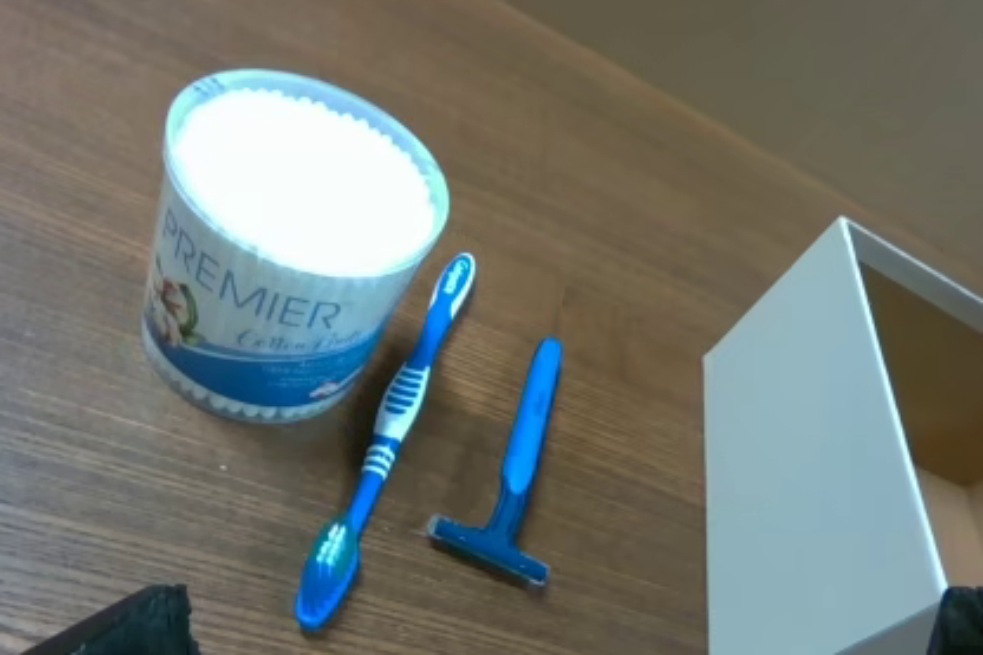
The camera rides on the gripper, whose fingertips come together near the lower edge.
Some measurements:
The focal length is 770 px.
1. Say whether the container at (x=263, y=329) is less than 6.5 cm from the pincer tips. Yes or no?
No.
